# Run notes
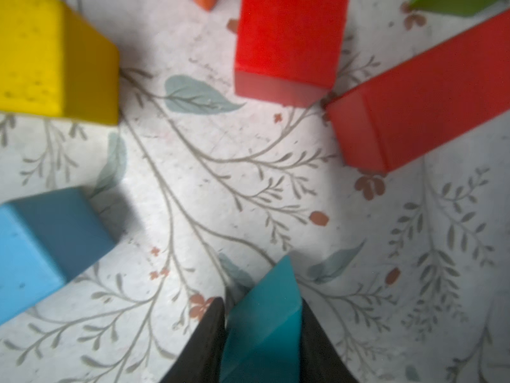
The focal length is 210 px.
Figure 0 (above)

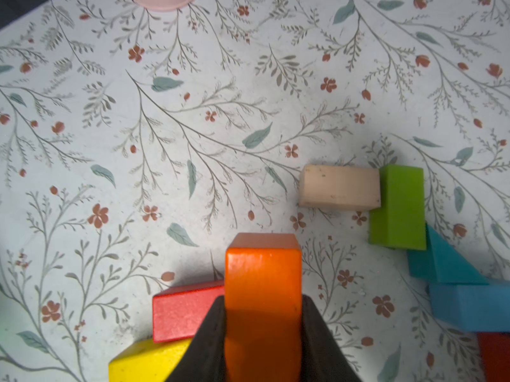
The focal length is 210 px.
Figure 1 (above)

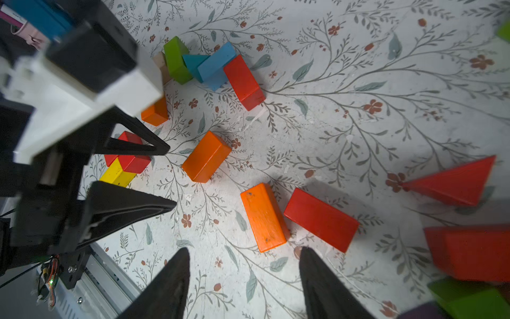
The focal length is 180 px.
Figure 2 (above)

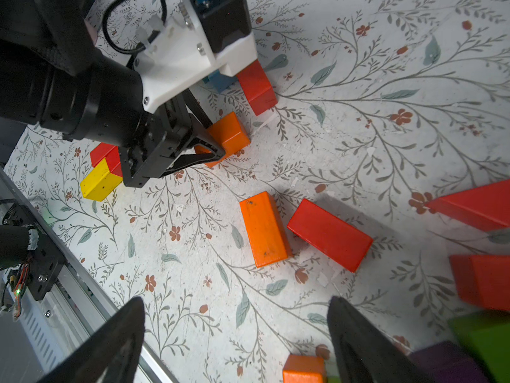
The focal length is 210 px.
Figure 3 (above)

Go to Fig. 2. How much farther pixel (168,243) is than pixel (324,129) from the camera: 5.0 centimetres.
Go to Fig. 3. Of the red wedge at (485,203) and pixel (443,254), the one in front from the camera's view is the red wedge at (485,203).
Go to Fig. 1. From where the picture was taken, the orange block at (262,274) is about 7.9 centimetres away.
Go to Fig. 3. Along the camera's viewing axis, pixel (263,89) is 23.1 centimetres out.
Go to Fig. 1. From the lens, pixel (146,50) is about 23.3 centimetres away.
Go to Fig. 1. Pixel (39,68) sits 23.4 centimetres from the camera.
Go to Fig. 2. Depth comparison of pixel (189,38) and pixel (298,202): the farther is pixel (189,38).
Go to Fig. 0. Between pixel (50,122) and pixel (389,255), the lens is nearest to pixel (50,122).
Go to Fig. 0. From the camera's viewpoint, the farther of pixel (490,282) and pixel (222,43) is pixel (490,282).
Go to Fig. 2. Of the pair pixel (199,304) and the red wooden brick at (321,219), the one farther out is pixel (199,304).
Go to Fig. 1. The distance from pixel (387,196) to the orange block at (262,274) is 13.2 centimetres.
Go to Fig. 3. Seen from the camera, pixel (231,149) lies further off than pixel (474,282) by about 10.0 centimetres.
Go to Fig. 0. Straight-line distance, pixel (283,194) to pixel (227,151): 3.0 centimetres.
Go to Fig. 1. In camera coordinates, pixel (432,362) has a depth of 16.3 centimetres.
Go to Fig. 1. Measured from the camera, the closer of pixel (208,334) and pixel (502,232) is pixel (208,334).
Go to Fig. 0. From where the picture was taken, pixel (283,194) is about 9.7 centimetres away.
